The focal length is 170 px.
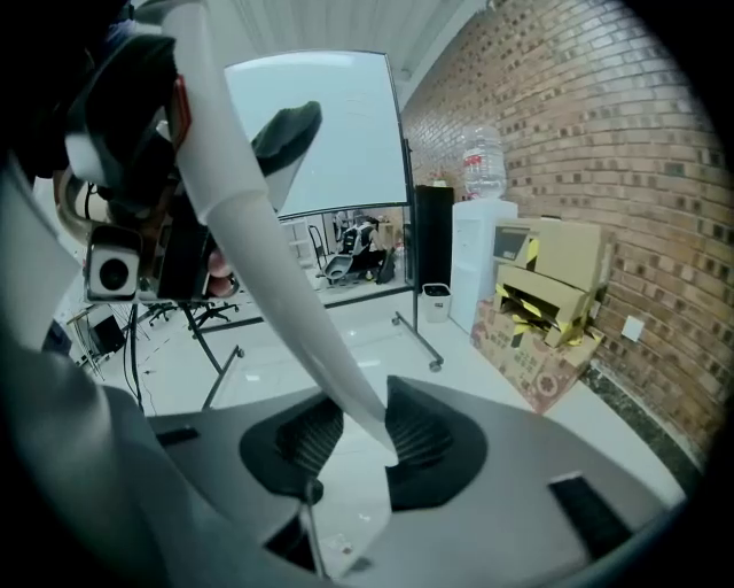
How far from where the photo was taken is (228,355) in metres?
1.107

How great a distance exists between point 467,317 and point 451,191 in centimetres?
117.9

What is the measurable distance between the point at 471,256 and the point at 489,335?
47.2 centimetres

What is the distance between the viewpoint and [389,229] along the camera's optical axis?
2.898 m

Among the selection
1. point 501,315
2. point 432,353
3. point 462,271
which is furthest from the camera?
point 462,271

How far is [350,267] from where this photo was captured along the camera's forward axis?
2.244m

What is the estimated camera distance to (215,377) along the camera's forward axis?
90.2 cm

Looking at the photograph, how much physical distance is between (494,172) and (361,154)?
0.733m

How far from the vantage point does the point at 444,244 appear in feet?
5.078

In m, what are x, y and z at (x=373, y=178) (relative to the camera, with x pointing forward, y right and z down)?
(0.669, 0.032, -0.494)

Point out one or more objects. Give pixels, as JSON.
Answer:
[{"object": "long white flat handle", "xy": [258, 241]}]

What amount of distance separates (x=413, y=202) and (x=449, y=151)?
3.958 ft

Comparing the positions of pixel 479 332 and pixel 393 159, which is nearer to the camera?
pixel 393 159

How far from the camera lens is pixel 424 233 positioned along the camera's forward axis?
4.984 ft

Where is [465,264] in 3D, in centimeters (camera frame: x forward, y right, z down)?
(100.7, 63.3, -17.7)

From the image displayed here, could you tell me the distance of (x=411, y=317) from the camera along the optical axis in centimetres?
140.0

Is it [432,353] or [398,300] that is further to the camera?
[398,300]

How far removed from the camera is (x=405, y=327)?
50.30 inches
